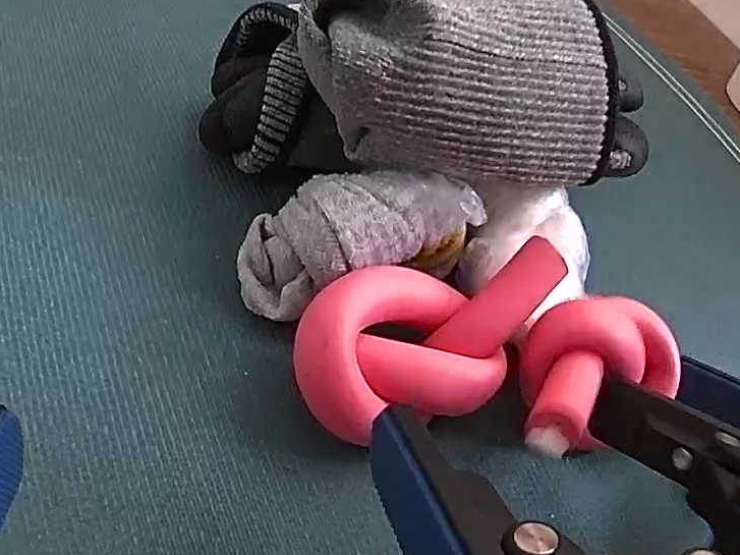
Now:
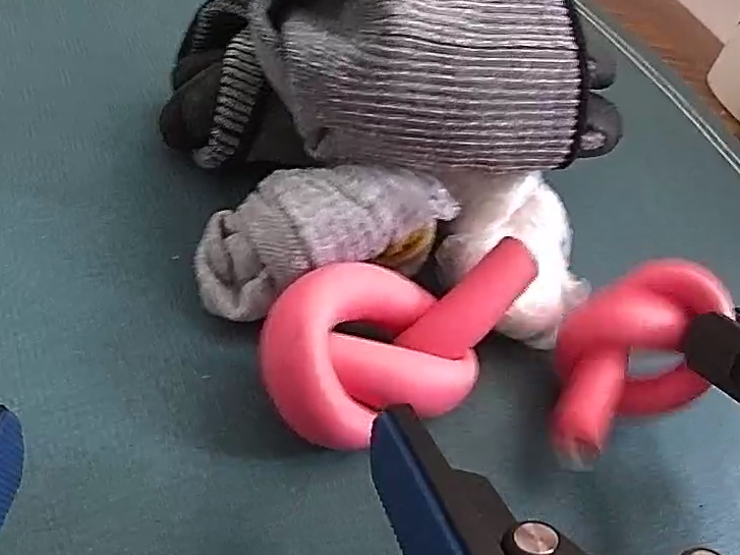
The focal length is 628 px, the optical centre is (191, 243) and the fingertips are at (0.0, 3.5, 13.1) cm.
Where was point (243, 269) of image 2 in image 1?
[283, 271]
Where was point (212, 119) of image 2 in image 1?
[254, 127]
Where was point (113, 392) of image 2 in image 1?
[145, 390]
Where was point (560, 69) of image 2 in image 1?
[591, 86]
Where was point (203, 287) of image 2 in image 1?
[244, 288]
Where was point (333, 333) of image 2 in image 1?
[365, 335]
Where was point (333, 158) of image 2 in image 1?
[370, 161]
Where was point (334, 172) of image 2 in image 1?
[370, 178]
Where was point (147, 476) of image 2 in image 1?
[172, 473]
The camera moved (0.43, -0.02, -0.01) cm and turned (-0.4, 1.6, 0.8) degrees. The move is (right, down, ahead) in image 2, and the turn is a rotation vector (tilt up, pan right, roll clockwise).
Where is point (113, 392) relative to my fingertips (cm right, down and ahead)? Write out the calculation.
Match in image 1: (145, 390)
Lens distortion: small
Corrected for the turn = (145, 390) rotated by (0.4, -1.6, -0.8) degrees = (129, 386)
Disparity in x = 129 - 113 = 16 px
Pixels from centre = 129 - 191 = -62 px
Depth = (focal length * move right - pixels from centre * move ahead) / disparity = (628 * 0.43 - (-62) * (-0.01)) / 16 = (270.04 - 0.62) / 16 = 269.42 / 16 = 16.8 cm
Right of the camera = (x - centre x) * depth / focal length = (113 - 191) * 16.8 / 628 = -2.1 cm
Down from the camera = (y - centre y) * depth / focal length = (392 - 243) * 16.8 / 628 = 4.0 cm
From the fingertips = (right, down, depth) - fingertips = (-2.1, 4.0, 16.8) - (0.0, 3.5, 13.1) = (-2.1, 0.5, 3.7) cm
If I closed now, would that point be between the fingertips? no
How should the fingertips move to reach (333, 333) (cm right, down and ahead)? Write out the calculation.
Match in image 1: (365, 335)
Lens distortion: too large to triangulate
Depth by eye ≈ 14.5 cm
Right of the camera = (x - centre x) * depth / focal length = (333 - 191) * 14.5 / 628 = 3.3 cm
Down from the camera = (y - centre y) * depth / focal length = (333 - 243) * 14.5 / 628 = 2.1 cm
From the fingertips = (right, down, depth) - fingertips = (3.3, 2.1, 14.5) - (0.0, 3.5, 13.1) = (3.3, -1.4, 1.4) cm
If I closed now, would that point be between the fingertips? no
